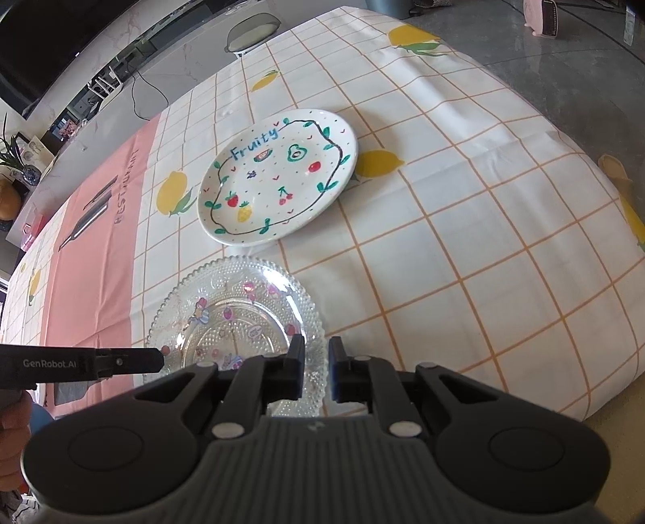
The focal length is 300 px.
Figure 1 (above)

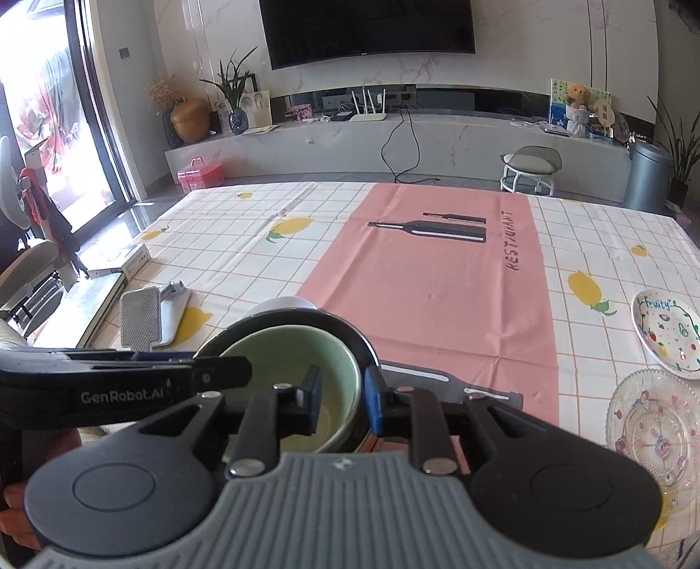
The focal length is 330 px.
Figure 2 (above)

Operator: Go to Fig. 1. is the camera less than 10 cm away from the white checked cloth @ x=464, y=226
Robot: No
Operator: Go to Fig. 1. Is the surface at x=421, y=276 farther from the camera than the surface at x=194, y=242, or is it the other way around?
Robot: The surface at x=194, y=242 is further away.
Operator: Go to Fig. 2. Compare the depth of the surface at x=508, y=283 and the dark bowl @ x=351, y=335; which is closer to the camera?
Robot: The dark bowl @ x=351, y=335 is the nearer one.
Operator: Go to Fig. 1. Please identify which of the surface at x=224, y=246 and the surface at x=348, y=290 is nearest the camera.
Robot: The surface at x=348, y=290, it seems.
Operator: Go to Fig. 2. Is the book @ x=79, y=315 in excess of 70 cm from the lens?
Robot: No
